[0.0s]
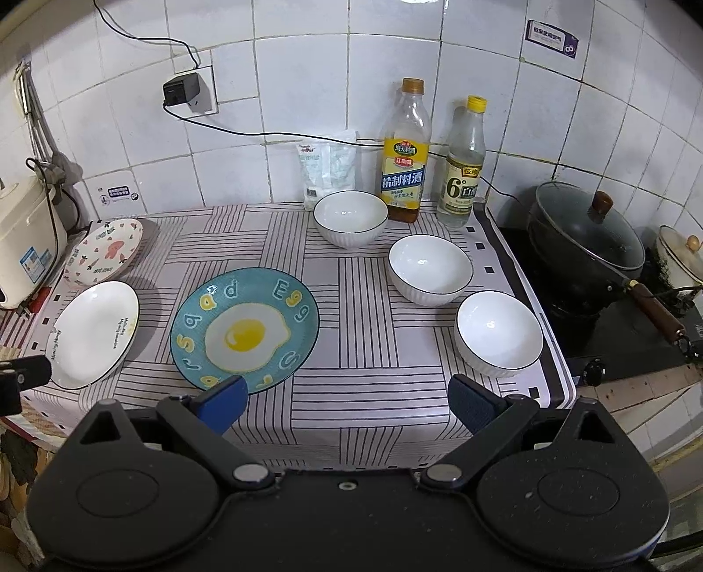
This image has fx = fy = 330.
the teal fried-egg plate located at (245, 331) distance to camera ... 17 in.
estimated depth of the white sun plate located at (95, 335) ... 16 in.
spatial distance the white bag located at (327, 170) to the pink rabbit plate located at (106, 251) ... 19 in.
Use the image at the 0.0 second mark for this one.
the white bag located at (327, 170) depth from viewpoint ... 21 in.
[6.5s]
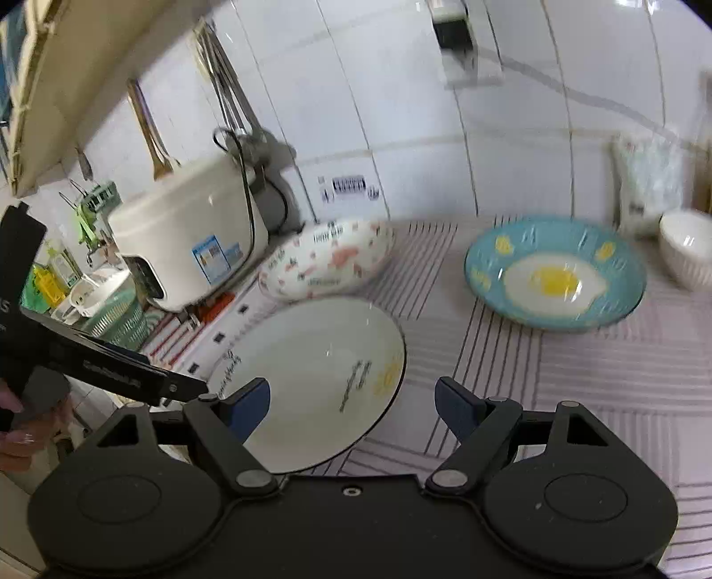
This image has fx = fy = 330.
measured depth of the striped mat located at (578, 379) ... 9 in.
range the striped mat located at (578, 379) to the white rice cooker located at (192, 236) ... 20 in.
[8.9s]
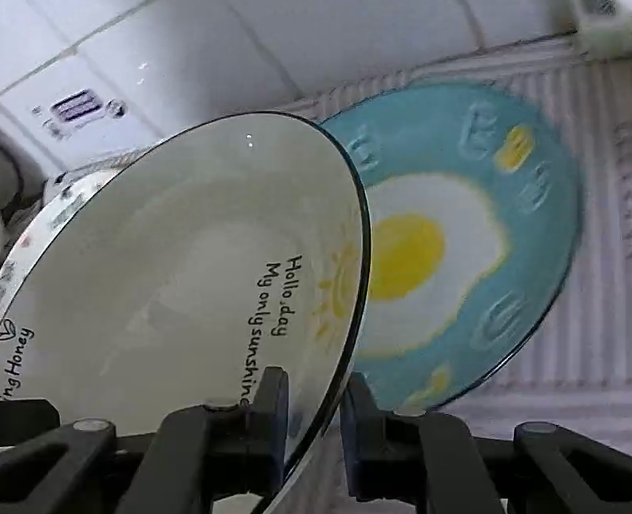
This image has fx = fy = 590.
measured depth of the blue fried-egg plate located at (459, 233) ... 12 in.
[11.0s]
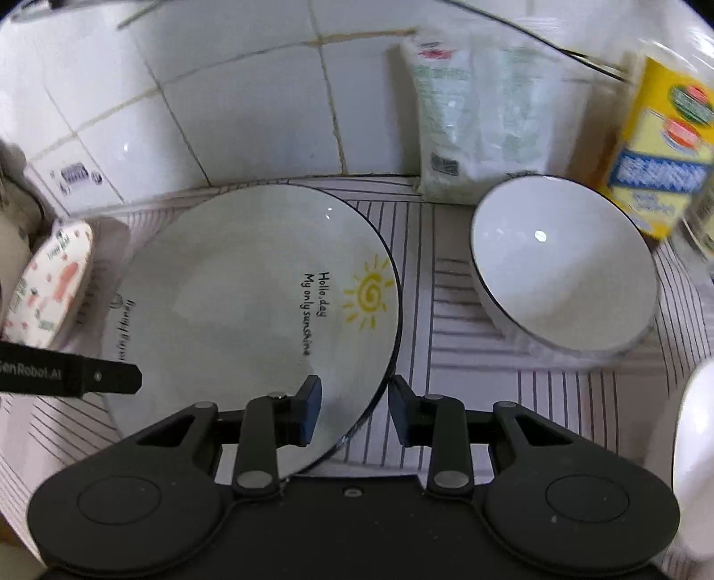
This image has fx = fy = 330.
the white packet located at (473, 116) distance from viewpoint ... 7 in.
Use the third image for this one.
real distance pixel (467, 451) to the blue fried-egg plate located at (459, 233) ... 9 in.
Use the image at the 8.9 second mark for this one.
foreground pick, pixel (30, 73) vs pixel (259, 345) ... Pixel (259, 345).
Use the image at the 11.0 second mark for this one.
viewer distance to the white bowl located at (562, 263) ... 7 in.
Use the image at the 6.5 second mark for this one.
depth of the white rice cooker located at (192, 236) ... 17 in.
